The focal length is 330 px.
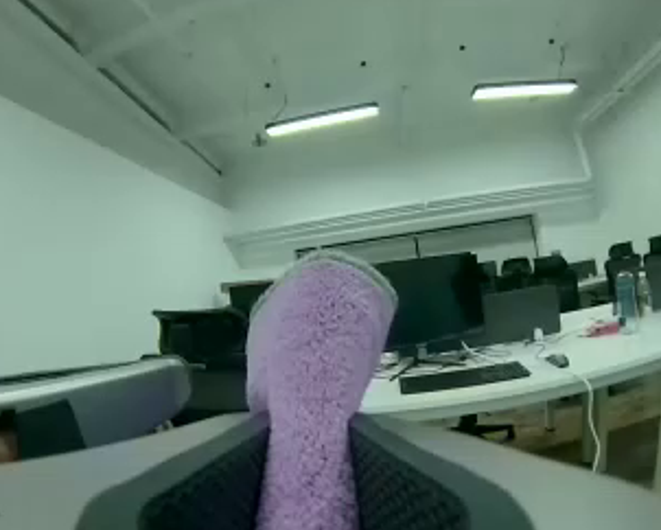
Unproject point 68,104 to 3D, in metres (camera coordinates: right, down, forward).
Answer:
(-2.159, -1.329, 2.094)

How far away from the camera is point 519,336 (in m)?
1.45

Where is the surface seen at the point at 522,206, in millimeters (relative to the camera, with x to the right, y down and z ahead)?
(2566, -755, 4070)

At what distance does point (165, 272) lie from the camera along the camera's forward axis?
3.12 m

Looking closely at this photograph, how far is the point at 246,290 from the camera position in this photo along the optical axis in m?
1.81

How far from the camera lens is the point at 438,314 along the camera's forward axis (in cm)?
133.8

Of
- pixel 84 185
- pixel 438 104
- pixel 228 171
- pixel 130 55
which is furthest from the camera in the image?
pixel 228 171

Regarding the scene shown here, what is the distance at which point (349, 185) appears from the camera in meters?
4.44

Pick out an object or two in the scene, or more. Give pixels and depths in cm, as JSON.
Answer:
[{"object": "cloth", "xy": [309, 458], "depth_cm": 9.2}, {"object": "keyboard", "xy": [462, 375], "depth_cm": 110.0}]

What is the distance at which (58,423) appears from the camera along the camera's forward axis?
82 millimetres

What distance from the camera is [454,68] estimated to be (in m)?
3.31

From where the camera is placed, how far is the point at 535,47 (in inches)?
114.36

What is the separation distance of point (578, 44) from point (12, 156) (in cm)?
536.2

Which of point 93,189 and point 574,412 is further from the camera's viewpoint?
point 93,189

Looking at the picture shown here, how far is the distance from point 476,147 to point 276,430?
479.8 centimetres

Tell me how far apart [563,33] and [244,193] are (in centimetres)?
452.9

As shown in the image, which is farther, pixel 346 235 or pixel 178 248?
pixel 346 235

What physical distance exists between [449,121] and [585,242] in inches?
98.59
